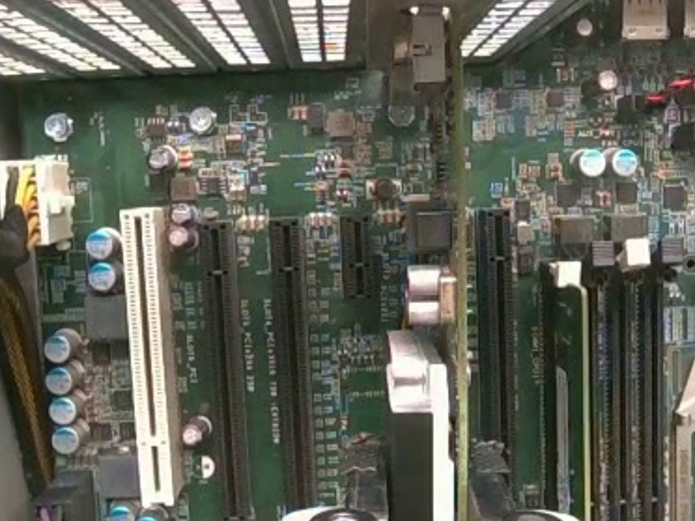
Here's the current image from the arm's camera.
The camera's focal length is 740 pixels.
How far away from the viewer does the green motherboard at x=307, y=165 sit?
About 8.7 inches from the camera.
Find the depth of the spot at x=228, y=465.
About 8.9 inches.
what is distance of the spot at x=135, y=434 to the camera
Its depth is about 9.0 inches.
How far is the spot at x=544, y=279 from where the picture was taken?
8.7 inches, roughly.
How far is the spot at x=28, y=506 to the green motherboard at x=307, y=165?
I get 5.2 inches.
Determine whether the spot at x=75, y=380 is positioned at a distance of less than 3.9 inches from the camera.
no
Depth of the spot at x=273, y=348 from the viewer?
Estimated at 8.9 inches.
